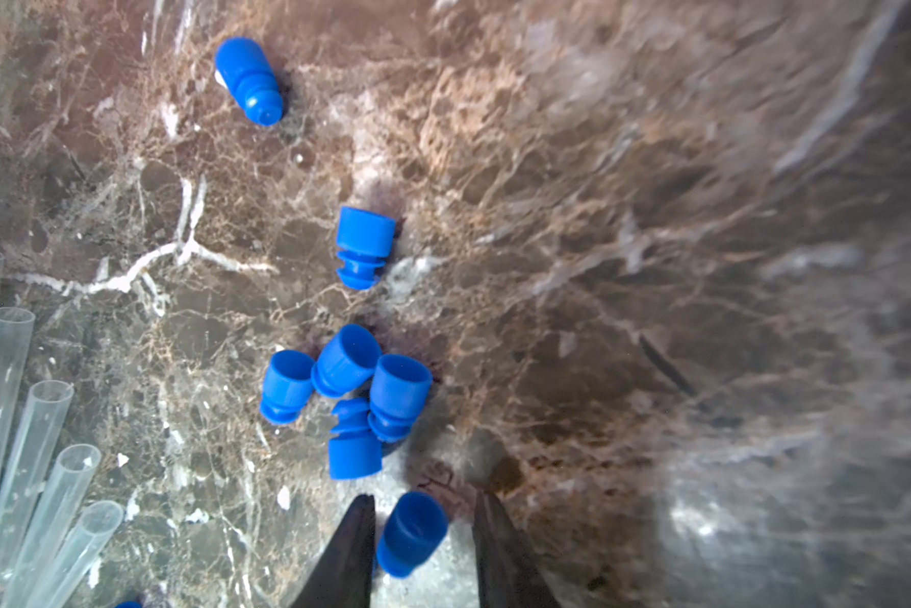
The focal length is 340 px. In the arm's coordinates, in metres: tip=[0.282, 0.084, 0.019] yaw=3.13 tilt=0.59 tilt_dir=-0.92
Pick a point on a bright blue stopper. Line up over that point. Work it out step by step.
Bright blue stopper: at (415, 528)
Spot straight below the gripper: (421, 510)
Offset right in the picture ≈ 0.000 m
Offset up in the picture ≈ -0.002 m
Picture right, in the arm's axes = (cos(yaw), sin(yaw)) = (cos(3.13), sin(3.13)) = (-1.000, 0.012)
Picture up, in the arm's axes = (-sin(yaw), cos(yaw)) = (-0.012, -1.000)
Move = offset right × picture right + offset up × picture up = 0.000 × (-1.000, 0.012) + (-0.002) × (-0.012, -1.000) = (0.000, 0.002) m
Goal = tip + move = (0.282, 0.084) + (0.000, 0.002) = (0.282, 0.086) m
Length of the move = √(0.000² + 0.002²) = 0.002 m
Lined up already (within 0.02 m)? 0.002 < 0.02, so yes
